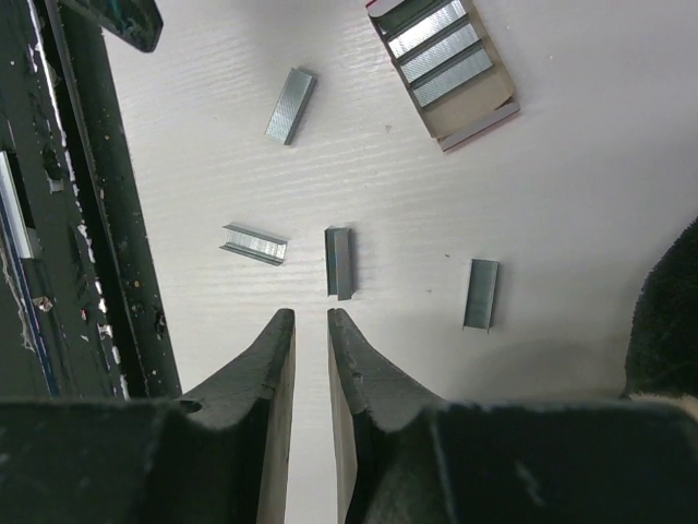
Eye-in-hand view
I need to know: is the surface at [565, 331] over 4 inches from the camera? Return a boolean.
True
Could you work out the distance between the surface at [620, 372] and the surface at [695, 240]?
That's roughly 3.3 inches.
Estimate the true distance between the surface at [332, 176] and the surface at [241, 389].
approx 7.0 inches
How much deeper does the surface at [332, 176] sit in the image than the surface at [695, 240]?
Close to 2.5 inches.
Which is closer to where the photo was taken from, the surface at [620, 372] or the surface at [58, 165]?
Looks like the surface at [620, 372].
